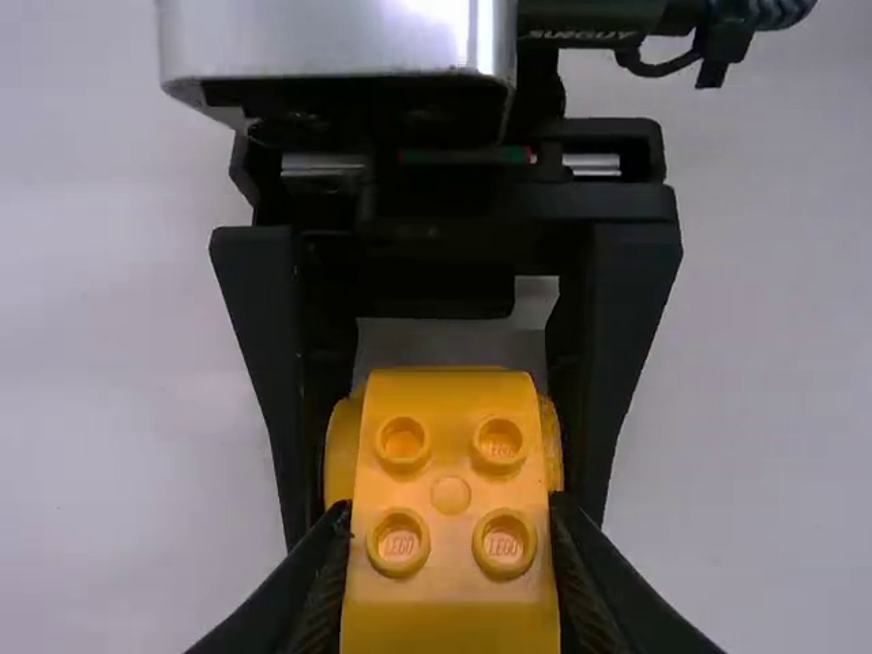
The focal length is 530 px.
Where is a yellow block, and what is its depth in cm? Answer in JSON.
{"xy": [446, 466], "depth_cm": 9.0}
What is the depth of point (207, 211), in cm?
22.0
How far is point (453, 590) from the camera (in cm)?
8.0
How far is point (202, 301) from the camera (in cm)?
19.1
